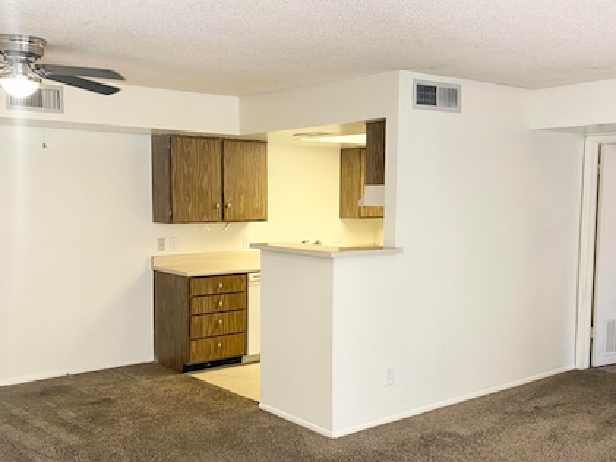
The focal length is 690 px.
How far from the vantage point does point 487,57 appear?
4.10m

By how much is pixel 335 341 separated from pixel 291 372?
1.65 ft

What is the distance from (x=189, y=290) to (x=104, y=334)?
35.8 inches

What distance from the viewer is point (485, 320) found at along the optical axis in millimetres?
5133

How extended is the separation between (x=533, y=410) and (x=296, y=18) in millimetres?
3164

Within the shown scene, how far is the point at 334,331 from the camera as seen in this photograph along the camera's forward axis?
14.1 feet

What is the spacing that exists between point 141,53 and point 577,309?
410 cm

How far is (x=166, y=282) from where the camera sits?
6015 mm

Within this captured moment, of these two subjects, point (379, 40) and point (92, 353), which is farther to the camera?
point (92, 353)

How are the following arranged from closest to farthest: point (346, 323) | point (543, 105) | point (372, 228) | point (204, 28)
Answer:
point (204, 28) → point (346, 323) → point (543, 105) → point (372, 228)

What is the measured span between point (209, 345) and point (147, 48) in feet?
9.07

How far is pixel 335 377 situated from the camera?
4.30m

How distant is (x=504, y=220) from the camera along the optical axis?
5.20m

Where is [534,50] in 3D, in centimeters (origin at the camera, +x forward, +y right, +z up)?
(388, 127, 101)

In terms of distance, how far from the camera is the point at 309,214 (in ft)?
23.3

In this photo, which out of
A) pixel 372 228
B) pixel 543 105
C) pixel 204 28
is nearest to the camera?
pixel 204 28

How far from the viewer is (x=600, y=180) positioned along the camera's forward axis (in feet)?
19.2

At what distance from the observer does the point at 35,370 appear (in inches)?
222

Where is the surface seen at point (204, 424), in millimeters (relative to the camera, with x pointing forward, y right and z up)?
(4516, -678, -1270)

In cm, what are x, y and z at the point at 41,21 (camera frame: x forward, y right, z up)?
(340, -127, 100)

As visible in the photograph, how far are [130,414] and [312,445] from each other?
4.51ft

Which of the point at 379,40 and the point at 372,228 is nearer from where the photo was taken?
the point at 379,40

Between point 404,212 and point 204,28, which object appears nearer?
point 204,28
